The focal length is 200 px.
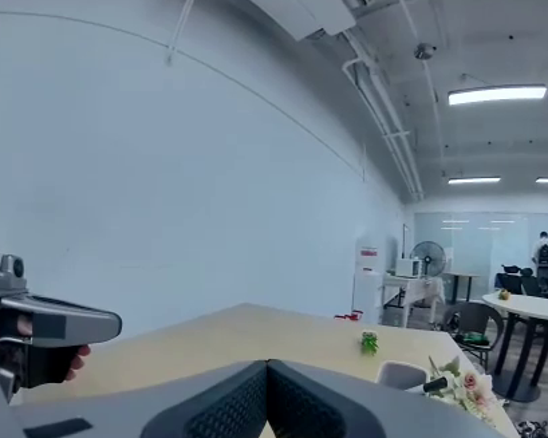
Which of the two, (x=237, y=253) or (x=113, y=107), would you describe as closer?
(x=113, y=107)

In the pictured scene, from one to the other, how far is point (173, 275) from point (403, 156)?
13.745 feet

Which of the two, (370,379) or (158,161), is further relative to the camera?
(158,161)

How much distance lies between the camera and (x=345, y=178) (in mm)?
2387

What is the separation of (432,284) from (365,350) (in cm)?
306.2

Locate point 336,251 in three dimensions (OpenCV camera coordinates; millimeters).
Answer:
(667, 325, 2076)

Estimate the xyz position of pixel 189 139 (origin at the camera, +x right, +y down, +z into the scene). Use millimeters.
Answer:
(-426, -420, 1002)

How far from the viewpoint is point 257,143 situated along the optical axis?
4.496ft

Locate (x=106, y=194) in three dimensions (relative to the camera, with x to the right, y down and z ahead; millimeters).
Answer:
(-667, -127, 687)

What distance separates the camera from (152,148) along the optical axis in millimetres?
852

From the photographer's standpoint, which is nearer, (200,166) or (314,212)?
(200,166)

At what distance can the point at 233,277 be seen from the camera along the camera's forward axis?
1091 mm

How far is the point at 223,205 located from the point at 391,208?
14.617 feet

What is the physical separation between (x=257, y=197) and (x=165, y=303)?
0.824 metres

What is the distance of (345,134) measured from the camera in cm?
256.9

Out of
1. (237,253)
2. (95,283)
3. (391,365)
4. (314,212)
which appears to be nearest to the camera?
(391,365)

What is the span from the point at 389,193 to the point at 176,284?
4.621 meters

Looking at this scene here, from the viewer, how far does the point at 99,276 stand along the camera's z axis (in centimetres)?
61.6

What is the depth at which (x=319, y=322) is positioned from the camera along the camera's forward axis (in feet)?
2.626

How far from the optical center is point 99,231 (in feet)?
2.131

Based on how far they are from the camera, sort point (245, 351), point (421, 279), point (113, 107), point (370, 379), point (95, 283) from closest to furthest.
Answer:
point (370, 379)
point (245, 351)
point (95, 283)
point (113, 107)
point (421, 279)

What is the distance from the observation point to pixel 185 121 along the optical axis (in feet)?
3.258

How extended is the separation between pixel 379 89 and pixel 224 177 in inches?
79.12
